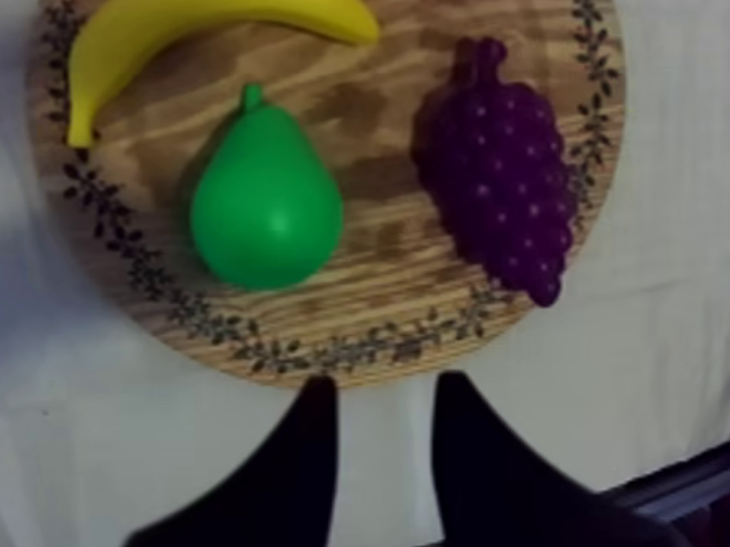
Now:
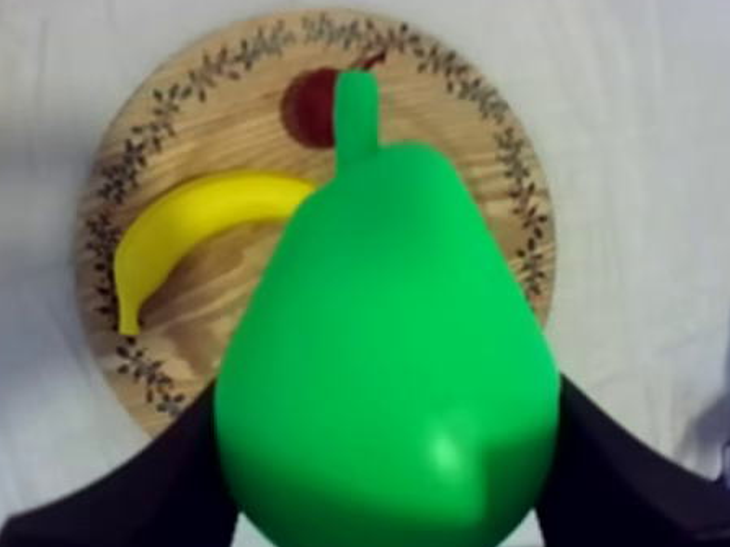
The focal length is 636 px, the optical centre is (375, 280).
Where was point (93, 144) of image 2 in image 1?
out of view
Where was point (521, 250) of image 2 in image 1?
[584, 107]
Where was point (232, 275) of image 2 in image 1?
[219, 86]
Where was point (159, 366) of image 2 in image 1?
[114, 192]
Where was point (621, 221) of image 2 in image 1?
[699, 100]
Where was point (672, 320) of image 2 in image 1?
out of view
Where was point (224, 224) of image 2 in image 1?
[213, 11]
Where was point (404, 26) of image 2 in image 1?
out of view
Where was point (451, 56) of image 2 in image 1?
out of view
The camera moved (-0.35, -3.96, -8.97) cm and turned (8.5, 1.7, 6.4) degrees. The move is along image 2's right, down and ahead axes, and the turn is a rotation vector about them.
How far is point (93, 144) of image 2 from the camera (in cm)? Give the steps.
In image 1: out of view, so can't triangulate
Estimated depth ≈ 36.5 cm
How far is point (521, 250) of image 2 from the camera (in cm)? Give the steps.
In image 1: (584, 107)
Lens distortion: too large to triangulate
Estimated depth ≈ 45.0 cm
